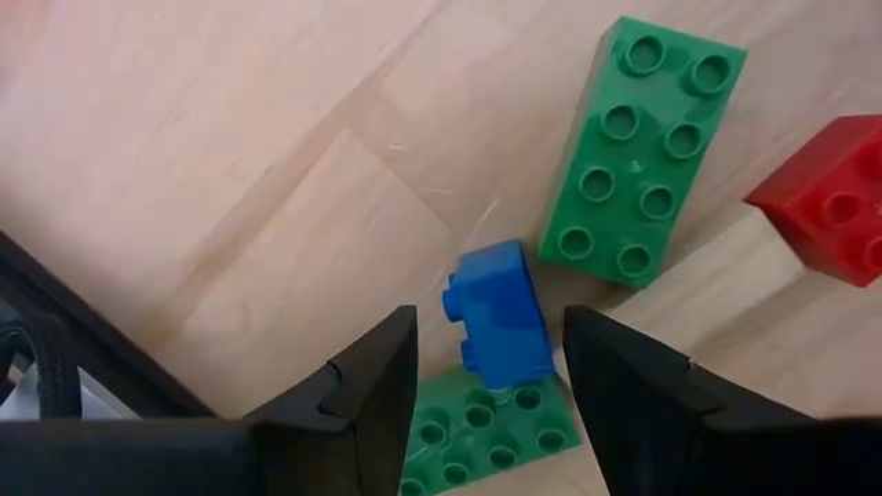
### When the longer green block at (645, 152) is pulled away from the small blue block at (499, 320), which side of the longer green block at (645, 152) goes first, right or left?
Right.

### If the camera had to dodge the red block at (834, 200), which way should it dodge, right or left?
Left.

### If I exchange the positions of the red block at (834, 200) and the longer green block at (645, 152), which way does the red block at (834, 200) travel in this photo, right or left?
Left.

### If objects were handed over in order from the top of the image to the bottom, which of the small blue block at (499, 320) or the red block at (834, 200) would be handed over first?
The red block.

